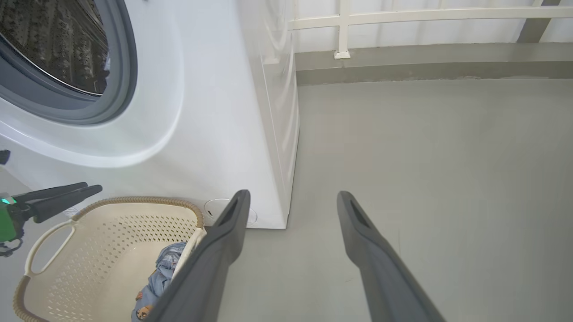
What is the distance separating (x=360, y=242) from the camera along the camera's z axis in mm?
73

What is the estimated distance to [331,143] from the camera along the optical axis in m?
0.672

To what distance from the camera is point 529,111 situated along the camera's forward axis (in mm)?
669

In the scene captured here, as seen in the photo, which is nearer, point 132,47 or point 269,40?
point 132,47

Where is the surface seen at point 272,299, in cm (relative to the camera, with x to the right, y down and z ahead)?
(-2.4, 25.7, 39.3)

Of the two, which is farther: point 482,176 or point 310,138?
point 310,138

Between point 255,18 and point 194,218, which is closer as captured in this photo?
point 255,18

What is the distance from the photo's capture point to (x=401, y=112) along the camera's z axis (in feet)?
2.434

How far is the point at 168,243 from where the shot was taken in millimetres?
503

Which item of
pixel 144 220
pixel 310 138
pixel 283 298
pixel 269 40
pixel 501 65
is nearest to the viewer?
pixel 269 40

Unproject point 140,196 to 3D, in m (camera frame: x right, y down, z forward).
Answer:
(-0.294, 0.075, 0.436)

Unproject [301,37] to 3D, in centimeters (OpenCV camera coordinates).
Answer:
(6.8, -53.0, 94.2)

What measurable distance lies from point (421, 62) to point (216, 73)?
2.970ft

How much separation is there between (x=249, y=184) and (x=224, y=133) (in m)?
0.111

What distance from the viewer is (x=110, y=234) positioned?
46.8 cm

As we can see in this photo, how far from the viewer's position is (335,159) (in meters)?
0.624

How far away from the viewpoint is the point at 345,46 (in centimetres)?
91.7

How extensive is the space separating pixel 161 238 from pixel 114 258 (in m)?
0.109

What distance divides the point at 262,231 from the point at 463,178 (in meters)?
0.502

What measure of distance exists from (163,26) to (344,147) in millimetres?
535

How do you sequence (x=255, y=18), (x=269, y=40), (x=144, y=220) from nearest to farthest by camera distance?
(x=255, y=18) → (x=269, y=40) → (x=144, y=220)

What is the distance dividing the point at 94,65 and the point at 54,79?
0.142 metres

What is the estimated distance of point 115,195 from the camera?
0.444 m
